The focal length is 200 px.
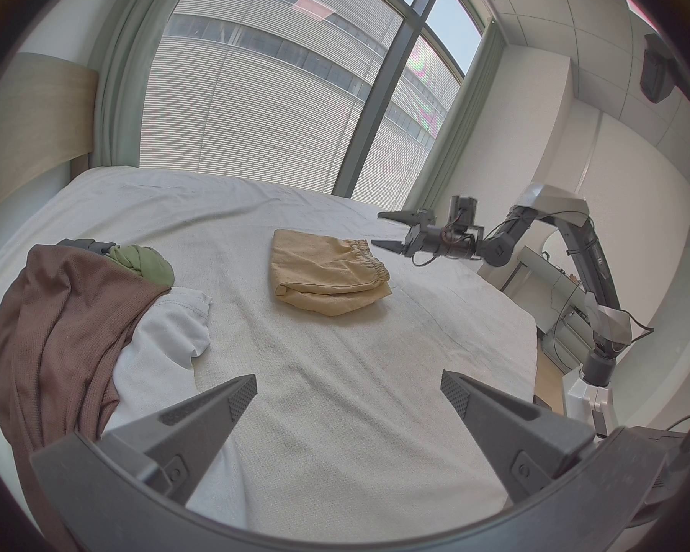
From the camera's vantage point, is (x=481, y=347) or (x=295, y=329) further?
(x=481, y=347)

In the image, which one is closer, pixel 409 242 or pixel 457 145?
pixel 409 242

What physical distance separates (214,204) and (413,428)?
0.727 meters

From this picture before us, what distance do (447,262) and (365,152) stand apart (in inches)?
38.42

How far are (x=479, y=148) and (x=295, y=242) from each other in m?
2.190

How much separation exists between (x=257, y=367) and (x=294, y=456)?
0.111 meters

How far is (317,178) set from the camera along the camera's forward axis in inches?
52.60

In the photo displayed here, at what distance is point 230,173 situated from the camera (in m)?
0.986

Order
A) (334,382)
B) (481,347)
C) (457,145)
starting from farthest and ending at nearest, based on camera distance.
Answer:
(457,145) > (481,347) > (334,382)

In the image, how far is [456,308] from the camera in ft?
1.766

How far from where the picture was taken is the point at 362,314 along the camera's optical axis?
0.377 metres

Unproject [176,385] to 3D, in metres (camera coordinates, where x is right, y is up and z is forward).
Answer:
(-0.156, -0.101, 0.133)

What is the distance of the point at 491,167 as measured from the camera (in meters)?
1.505

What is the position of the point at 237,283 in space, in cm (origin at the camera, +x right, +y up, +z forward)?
(-18.6, -1.3, 31.7)

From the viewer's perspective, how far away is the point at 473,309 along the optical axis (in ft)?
1.905

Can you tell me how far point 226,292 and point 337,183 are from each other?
138.7 centimetres

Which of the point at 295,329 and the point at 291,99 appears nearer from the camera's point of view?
the point at 295,329

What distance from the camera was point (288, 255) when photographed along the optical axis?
388 millimetres

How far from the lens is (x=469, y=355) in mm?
384

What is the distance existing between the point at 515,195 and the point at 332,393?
2.177m

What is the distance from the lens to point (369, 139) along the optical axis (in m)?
1.247

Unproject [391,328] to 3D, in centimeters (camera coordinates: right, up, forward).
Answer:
(9.2, -10.3, 37.6)

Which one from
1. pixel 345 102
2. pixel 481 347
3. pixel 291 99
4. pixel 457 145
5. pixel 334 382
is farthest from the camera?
pixel 457 145
